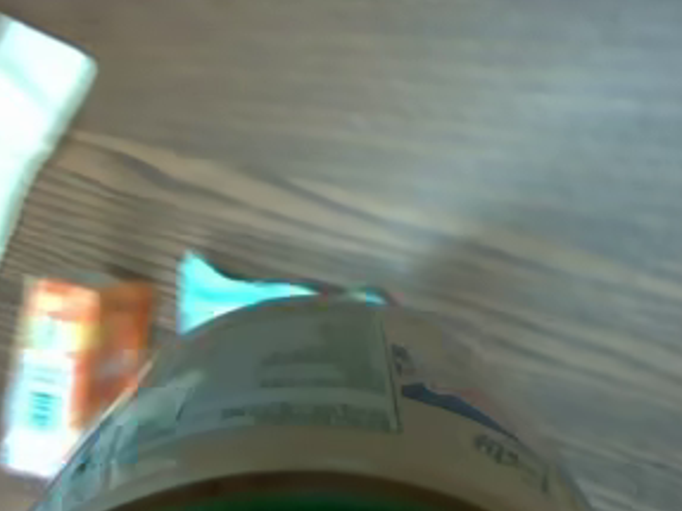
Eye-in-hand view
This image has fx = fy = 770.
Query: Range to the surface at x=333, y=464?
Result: About 6.8 cm.
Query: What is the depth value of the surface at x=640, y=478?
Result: About 28.4 cm.
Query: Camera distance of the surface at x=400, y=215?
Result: About 30.1 cm.
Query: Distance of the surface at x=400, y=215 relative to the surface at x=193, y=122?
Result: About 9.4 cm.
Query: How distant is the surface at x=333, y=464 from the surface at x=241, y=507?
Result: About 0.9 cm.
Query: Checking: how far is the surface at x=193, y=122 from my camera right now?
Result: About 31.8 cm.
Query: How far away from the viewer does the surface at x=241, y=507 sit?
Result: About 6.3 cm.
